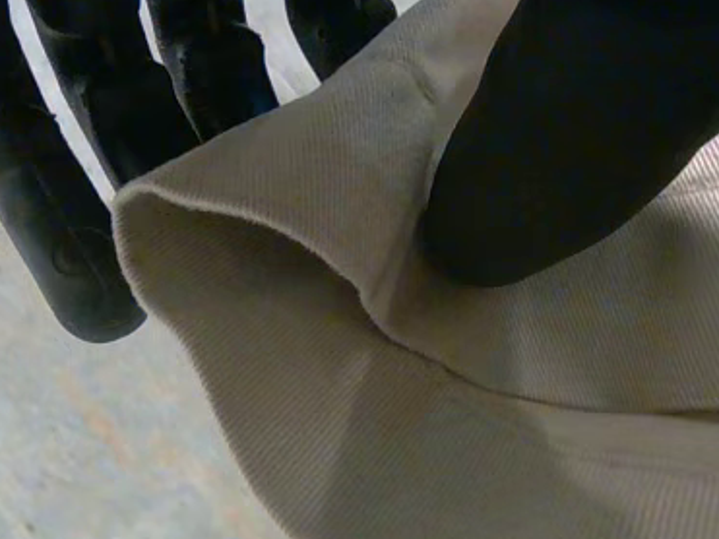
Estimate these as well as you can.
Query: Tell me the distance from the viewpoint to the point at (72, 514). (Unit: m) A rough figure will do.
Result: 0.66 m
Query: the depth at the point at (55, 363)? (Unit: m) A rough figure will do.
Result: 0.69 m
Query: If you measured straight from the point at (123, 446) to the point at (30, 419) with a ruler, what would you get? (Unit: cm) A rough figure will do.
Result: 9 cm
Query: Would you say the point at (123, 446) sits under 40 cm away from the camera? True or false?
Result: false
